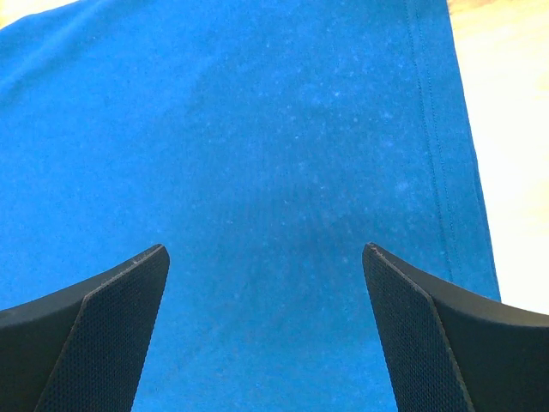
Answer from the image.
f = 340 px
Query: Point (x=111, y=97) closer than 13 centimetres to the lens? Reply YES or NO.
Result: NO
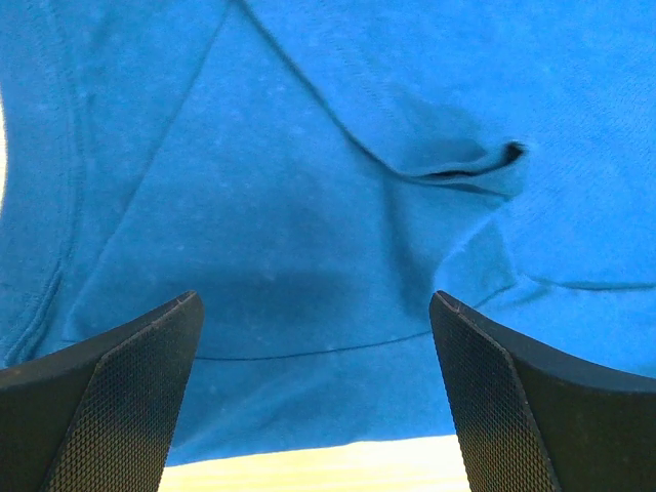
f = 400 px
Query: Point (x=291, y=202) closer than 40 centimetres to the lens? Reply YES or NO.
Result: YES
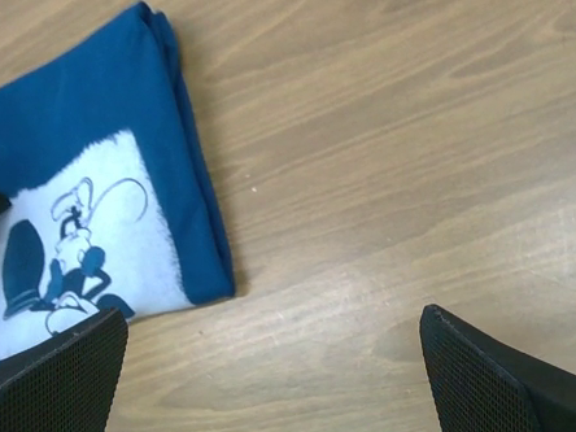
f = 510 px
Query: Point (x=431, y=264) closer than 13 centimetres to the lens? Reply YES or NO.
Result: NO
